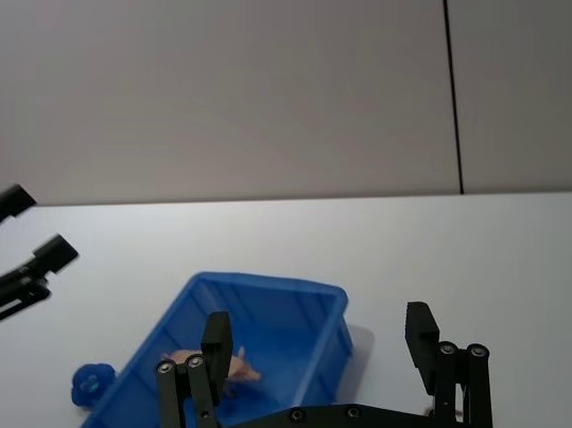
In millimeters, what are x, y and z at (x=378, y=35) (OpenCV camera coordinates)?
(99, -191, 441)

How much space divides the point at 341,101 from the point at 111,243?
44.2 cm

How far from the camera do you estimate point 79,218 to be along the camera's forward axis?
797 millimetres

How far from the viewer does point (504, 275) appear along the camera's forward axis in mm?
406

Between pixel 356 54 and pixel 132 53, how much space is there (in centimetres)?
31.2

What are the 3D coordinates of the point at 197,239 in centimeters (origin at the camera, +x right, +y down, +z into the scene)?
(-13.1, 3.9, 63.1)

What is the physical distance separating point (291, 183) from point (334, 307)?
0.986ft

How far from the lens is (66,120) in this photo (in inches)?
27.82

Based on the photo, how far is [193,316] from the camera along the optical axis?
441 millimetres

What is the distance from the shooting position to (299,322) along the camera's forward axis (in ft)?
1.37

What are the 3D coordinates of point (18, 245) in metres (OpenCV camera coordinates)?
(-0.494, 0.058, 0.791)

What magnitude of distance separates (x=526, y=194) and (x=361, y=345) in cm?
27.0

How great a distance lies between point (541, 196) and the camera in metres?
0.47

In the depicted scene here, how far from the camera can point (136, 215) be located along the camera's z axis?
0.74m

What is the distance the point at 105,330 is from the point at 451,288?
42.7 centimetres

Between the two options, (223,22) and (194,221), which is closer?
(223,22)

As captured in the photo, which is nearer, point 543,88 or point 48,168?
point 543,88

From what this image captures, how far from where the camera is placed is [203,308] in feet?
1.48

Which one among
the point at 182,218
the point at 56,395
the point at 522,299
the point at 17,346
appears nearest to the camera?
the point at 522,299

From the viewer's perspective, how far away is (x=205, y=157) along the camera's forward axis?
0.66m

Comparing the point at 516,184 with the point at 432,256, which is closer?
the point at 432,256

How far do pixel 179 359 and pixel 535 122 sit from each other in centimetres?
43.7

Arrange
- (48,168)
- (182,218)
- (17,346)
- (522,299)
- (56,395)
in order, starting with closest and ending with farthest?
(522,299), (56,395), (17,346), (182,218), (48,168)
